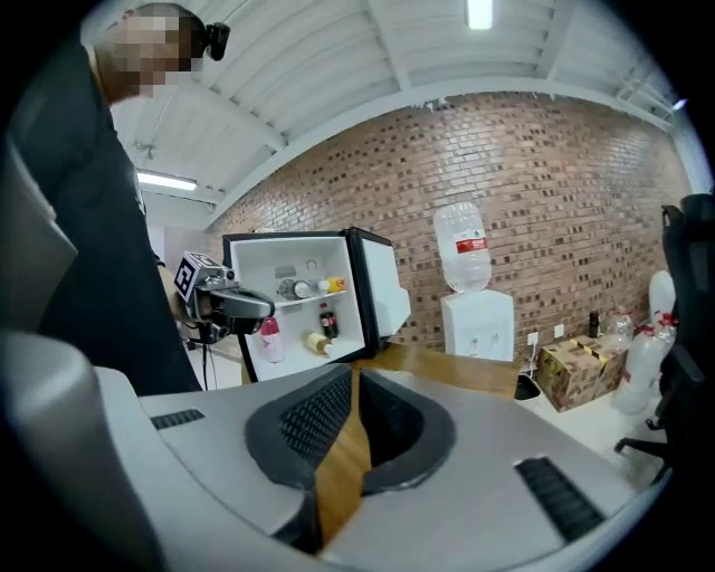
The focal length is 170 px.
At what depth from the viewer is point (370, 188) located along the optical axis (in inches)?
51.14

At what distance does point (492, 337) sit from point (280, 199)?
2.216 metres

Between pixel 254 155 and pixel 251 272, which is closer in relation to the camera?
pixel 251 272

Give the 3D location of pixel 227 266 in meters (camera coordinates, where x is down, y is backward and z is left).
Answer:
(-0.042, -0.399, 0.353)

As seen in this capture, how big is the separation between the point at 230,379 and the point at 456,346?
2519 mm

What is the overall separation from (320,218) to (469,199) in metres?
1.270

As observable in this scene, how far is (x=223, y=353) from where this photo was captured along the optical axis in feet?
7.603

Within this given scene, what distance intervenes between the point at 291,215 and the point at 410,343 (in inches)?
67.46

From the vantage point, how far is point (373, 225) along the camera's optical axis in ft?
4.334

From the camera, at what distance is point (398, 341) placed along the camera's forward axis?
131.1 cm

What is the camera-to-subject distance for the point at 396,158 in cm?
118.7

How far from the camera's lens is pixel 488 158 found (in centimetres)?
90.4

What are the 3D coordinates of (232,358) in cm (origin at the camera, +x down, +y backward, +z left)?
(122.4, -221.5, 196.2)

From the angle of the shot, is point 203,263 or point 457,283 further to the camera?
point 457,283

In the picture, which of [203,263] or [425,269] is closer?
[203,263]

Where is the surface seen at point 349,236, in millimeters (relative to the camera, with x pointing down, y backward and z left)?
(-167, -606, 24)

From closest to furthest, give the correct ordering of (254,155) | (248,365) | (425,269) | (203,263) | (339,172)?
(203,263)
(248,365)
(425,269)
(339,172)
(254,155)

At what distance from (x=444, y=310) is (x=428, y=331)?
0.384 m

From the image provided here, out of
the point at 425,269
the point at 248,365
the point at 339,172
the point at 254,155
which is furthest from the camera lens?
the point at 254,155

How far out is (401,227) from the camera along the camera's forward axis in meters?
1.233

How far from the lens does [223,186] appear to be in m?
2.260

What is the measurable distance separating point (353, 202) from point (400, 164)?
19.75 inches

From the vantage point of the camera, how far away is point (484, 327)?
2.138 ft
